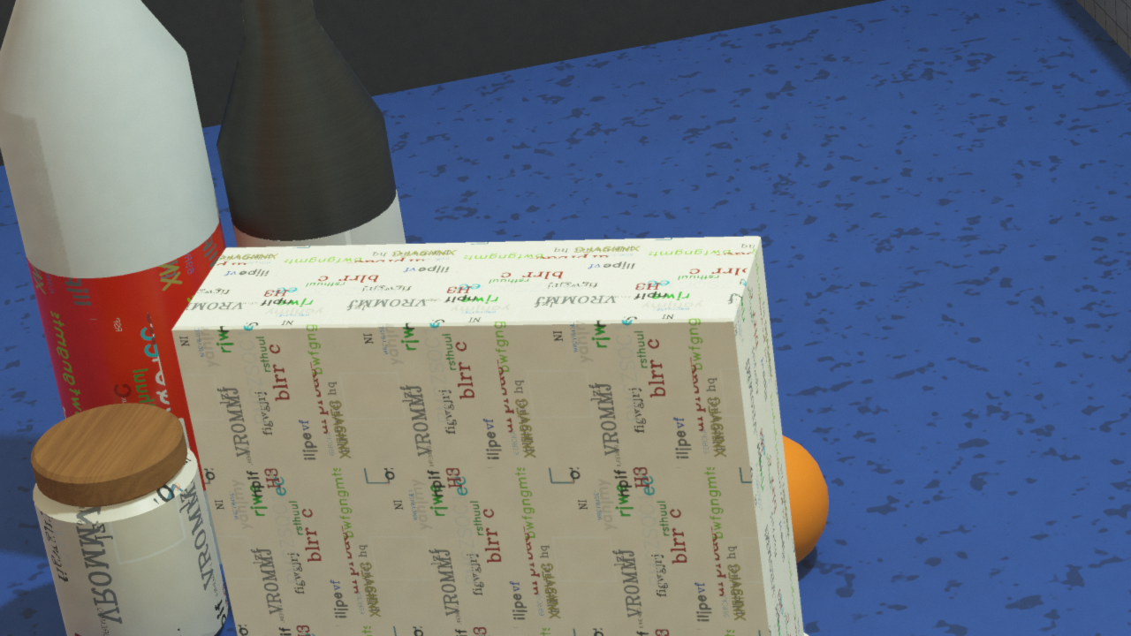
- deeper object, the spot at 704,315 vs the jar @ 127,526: the jar @ 127,526
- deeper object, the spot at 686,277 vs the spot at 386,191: the spot at 386,191
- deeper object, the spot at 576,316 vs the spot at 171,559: the spot at 171,559
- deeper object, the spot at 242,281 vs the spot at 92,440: the spot at 92,440
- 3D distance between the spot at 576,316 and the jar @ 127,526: 41.6 centimetres
